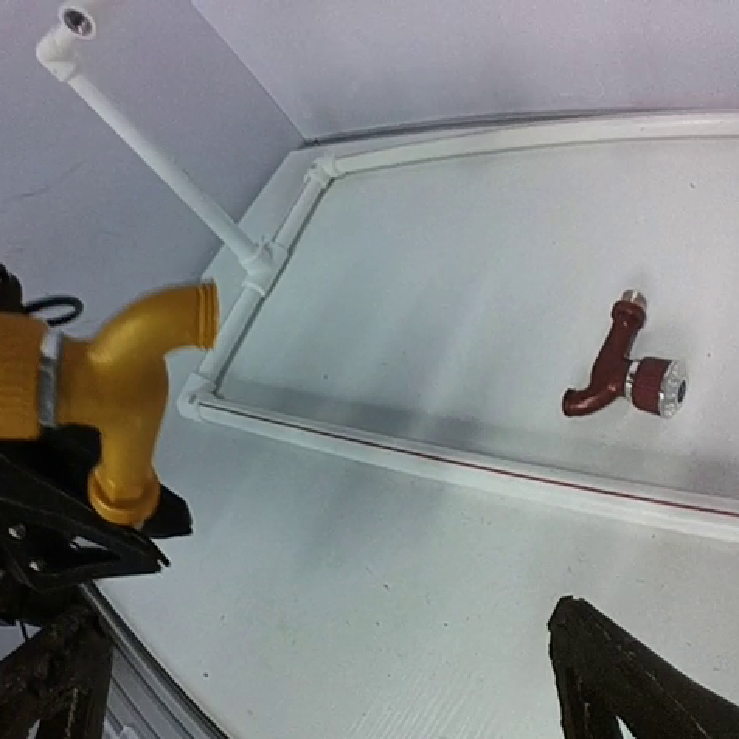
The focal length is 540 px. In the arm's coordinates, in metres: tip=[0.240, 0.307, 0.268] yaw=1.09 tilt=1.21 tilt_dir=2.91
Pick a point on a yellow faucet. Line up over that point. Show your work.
Yellow faucet: at (104, 388)
Where the gripper would land: (569, 681)
Offset right in the picture: about -0.062 m
Offset up in the picture: about 0.070 m
Picture right, in the arm's axes = (cos(yaw), sin(yaw)) = (cos(1.09), sin(1.09)) = (0.462, 0.887)
Picture up, in the arm's axes = (-sin(yaw), cos(yaw)) = (-0.887, 0.462)
Move = offset right * picture right + offset up * picture up = -0.062 * (0.462, 0.887) + 0.070 * (-0.887, 0.462) = (-0.091, -0.023) m
New position = tip + move = (0.240, 0.307) + (-0.091, -0.023) = (0.149, 0.284) m
Distance to move = sqrt((-0.091)^2 + (-0.023)^2) = 0.094 m
Lined up already (within 0.02 m)? 0.094 >= 0.02, so no
